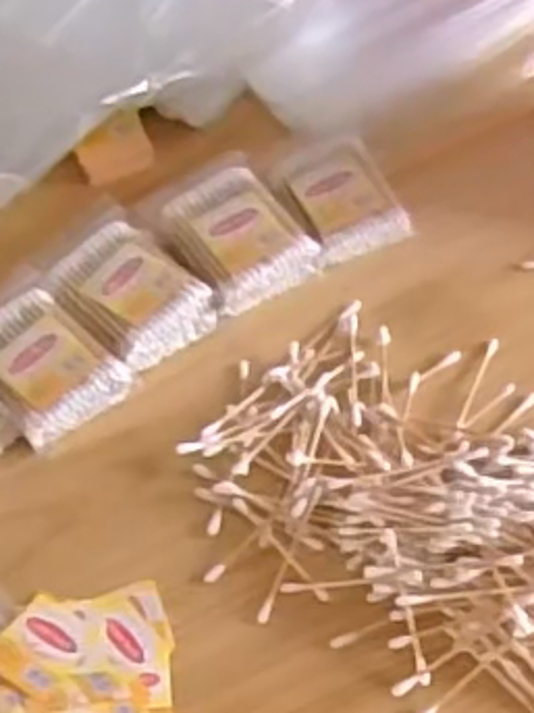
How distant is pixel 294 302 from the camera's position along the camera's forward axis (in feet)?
2.100

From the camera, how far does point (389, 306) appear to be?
0.638 metres

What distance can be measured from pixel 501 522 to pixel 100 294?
0.792ft

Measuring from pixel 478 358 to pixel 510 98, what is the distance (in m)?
0.190

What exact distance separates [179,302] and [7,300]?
9.0 cm

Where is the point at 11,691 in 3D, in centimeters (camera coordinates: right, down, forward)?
(-11.5, 15.0, 52.8)

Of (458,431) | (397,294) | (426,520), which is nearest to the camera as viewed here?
(426,520)

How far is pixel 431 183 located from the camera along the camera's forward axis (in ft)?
2.294

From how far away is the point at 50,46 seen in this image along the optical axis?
2.153ft

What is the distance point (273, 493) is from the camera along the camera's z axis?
576mm

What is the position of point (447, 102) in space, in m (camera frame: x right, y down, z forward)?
(0.108, -0.150, 0.721)

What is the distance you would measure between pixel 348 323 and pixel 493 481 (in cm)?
13.7

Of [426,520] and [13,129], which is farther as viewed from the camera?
[13,129]

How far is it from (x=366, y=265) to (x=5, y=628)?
26.8 centimetres

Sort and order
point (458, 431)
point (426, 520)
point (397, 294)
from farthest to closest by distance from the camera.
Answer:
point (397, 294) > point (458, 431) > point (426, 520)

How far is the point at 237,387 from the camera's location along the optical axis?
61.7 centimetres

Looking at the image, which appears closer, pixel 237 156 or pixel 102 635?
pixel 102 635

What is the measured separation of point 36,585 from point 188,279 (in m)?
0.174

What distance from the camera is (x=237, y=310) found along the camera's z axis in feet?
2.064

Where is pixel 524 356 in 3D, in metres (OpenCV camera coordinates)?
(0.136, 0.000, 0.621)

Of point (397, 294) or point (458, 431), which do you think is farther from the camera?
point (397, 294)

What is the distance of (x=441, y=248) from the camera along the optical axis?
659mm

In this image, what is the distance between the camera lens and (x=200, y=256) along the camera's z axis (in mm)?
636
